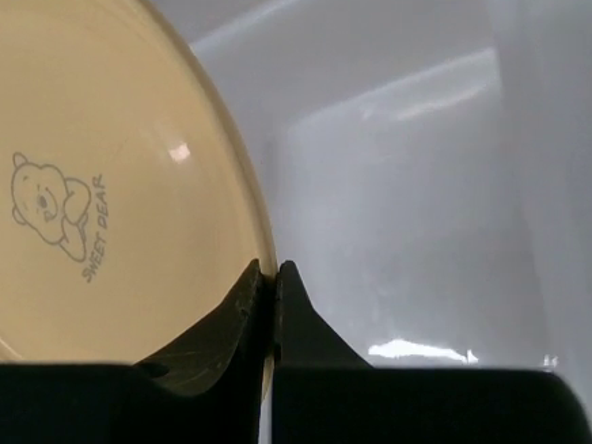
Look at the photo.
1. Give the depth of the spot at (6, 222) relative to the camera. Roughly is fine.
21cm
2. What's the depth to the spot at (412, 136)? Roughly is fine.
44cm
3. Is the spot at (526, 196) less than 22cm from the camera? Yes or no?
No
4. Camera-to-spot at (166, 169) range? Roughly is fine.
17cm
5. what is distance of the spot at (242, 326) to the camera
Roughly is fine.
10cm
